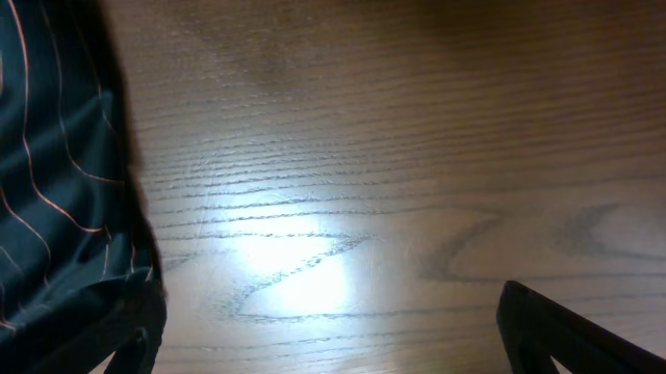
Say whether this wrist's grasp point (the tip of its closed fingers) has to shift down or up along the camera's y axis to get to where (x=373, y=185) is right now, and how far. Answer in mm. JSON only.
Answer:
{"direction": "up", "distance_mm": 35}

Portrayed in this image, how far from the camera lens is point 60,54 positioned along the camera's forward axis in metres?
0.144

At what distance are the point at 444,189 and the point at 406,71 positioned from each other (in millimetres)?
74

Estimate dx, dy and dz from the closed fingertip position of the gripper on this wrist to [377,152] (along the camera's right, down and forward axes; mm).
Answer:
(27, -54, 98)

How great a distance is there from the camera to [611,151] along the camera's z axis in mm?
203

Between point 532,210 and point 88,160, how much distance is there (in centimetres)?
25.7

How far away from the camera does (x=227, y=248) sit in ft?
0.681

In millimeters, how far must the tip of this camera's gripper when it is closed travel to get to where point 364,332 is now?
162

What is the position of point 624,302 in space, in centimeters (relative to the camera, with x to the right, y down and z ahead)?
(21.7, 8.7, 24.7)

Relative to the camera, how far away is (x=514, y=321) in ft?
0.285

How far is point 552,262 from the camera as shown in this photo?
9.01 inches

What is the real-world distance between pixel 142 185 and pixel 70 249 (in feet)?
0.180

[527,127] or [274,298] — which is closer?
[527,127]

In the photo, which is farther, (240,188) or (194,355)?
(194,355)

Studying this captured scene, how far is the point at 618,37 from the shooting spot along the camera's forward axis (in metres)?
0.180

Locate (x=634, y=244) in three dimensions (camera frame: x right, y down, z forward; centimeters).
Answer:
(20.8, 4.1, 22.8)

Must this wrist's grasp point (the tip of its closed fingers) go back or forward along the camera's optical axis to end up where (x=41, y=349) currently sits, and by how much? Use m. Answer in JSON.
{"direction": "back", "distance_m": 0.036}

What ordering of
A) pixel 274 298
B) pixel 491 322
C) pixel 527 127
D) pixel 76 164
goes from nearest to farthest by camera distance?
pixel 76 164
pixel 527 127
pixel 274 298
pixel 491 322

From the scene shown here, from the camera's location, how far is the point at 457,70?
180 mm

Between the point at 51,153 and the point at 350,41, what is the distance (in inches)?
6.30

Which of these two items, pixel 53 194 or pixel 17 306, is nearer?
pixel 53 194

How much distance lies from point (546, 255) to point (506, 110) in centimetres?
10.8

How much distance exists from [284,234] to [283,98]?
0.266 ft

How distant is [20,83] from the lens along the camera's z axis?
0.148 m

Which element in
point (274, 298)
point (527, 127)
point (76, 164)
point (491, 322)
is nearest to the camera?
point (76, 164)

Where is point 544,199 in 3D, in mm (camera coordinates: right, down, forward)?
(136, 9, 211)

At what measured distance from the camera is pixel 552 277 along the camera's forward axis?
0.234m
